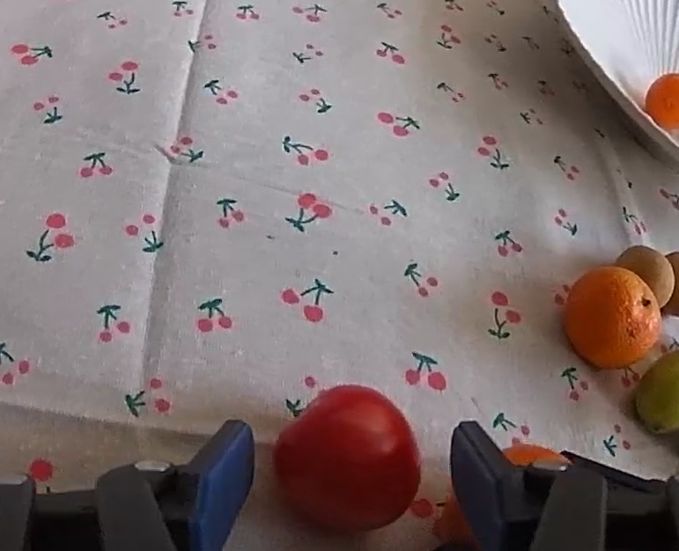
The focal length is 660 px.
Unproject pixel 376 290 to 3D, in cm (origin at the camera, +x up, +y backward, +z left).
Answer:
(-0.5, -22.2, -1.2)

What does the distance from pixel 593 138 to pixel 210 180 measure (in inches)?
7.68

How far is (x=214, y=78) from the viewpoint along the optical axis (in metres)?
0.254

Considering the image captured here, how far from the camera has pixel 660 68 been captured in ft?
1.223

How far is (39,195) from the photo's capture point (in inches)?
7.84

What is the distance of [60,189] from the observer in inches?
7.99

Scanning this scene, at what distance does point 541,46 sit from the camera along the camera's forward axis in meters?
0.347

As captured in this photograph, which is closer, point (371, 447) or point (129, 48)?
point (371, 447)

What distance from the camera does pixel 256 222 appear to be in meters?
0.222

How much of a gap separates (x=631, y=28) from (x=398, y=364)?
0.296 metres

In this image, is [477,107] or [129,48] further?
[477,107]

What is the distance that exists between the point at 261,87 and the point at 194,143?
0.045 m

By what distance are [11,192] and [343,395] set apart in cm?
12.8

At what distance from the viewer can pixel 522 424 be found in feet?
0.680

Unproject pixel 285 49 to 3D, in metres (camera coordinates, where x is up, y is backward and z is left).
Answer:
(0.100, -0.278, 0.024)

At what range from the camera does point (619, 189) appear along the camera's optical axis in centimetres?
29.1

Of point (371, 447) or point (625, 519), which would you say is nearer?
point (625, 519)

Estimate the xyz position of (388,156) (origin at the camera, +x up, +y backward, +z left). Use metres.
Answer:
(0.048, -0.260, -0.020)

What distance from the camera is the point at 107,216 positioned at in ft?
0.668

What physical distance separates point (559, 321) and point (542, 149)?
92mm

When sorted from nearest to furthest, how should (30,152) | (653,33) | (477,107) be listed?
1. (30,152)
2. (477,107)
3. (653,33)

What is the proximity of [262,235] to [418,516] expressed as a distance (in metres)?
0.104

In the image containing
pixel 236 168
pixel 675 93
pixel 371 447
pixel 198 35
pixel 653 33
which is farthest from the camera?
pixel 653 33
